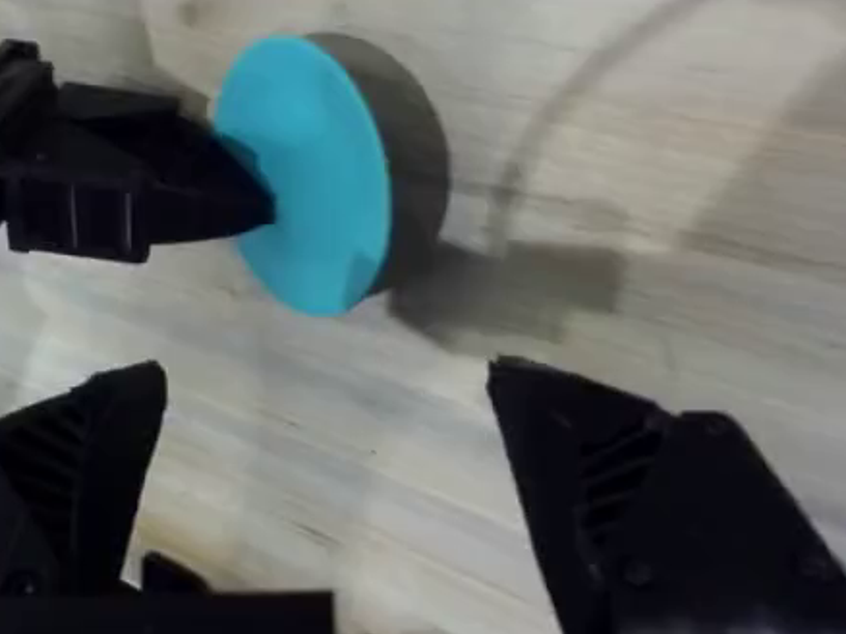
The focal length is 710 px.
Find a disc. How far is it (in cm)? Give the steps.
Pixel: (296, 118)
Edges: (279, 37), (334, 314)
Size in pixels = √((334 − 279)² + (314 − 37)²) = 282 px
Physical size ≈ 11.1 cm
Distance from the camera = focal length × physical size ÷ size in pixels = 710 × 11.1 ÷ 282 = 27.9 cm
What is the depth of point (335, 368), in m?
0.34
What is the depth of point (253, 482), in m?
0.40
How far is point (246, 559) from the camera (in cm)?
42.0
